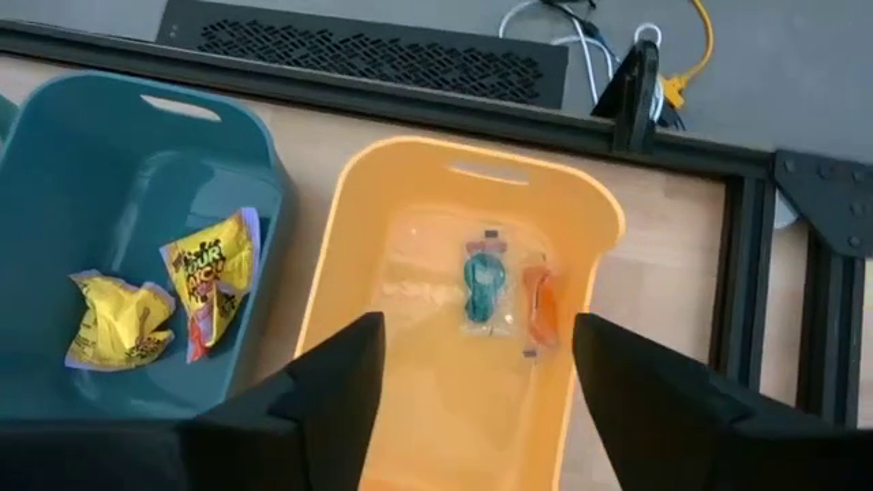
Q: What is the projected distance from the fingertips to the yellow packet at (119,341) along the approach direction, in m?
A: Around 0.128 m to go.
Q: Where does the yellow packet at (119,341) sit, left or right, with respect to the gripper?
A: Going by the photo, left.
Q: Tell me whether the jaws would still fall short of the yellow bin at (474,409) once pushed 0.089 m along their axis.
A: Yes.
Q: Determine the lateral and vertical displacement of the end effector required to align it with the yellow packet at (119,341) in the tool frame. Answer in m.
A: Go 0.201 m to the left and 0.086 m down.
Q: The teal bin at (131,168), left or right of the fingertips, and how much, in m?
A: That's 0.221 m to the left.
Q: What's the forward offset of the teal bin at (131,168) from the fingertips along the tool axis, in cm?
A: About 20.3 cm.
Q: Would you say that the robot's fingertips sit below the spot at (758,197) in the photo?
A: Yes.
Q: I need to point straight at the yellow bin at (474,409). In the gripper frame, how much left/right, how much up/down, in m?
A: To center the yellow bin at (474,409) on the tool axis, the gripper moves 0.011 m to the right and 0.135 m down.
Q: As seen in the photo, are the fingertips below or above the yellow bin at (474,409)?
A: The fingertips appear above the yellow bin at (474,409) in the photo.
